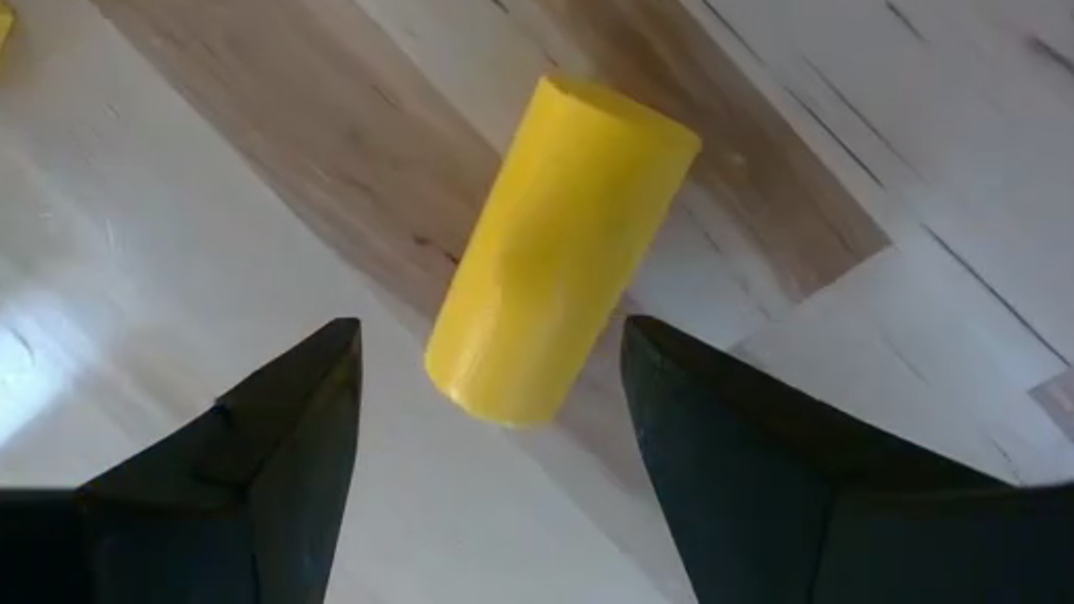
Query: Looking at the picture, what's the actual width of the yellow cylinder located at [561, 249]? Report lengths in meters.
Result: 0.029m
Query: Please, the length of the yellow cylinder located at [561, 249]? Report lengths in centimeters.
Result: 6.3cm
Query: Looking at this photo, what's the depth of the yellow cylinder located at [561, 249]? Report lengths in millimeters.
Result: 113mm
